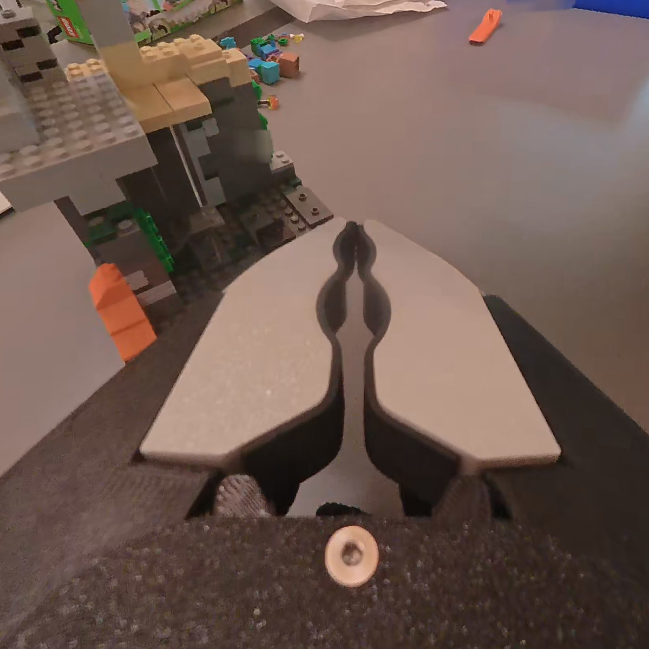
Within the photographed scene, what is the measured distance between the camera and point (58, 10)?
42.2cm

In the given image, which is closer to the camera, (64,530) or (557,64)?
(64,530)

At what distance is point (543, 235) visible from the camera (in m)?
0.238

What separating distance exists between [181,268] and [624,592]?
0.229 metres

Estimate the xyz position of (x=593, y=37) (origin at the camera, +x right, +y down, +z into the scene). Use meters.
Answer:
(0.277, -0.296, 0.383)

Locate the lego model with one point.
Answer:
(77,118)

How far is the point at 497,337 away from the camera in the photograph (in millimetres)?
84

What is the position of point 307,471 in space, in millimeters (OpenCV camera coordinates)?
(-2, 24, 80)

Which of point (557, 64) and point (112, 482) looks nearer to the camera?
point (112, 482)

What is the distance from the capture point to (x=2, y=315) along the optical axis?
24.0 centimetres

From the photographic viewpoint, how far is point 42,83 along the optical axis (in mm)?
180

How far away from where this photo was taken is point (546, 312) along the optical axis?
0.690ft

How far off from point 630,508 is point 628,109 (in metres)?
0.374

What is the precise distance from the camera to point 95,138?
155 millimetres

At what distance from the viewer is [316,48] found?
0.406 metres

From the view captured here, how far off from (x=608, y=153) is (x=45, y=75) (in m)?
0.332

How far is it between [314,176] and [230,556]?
0.869ft
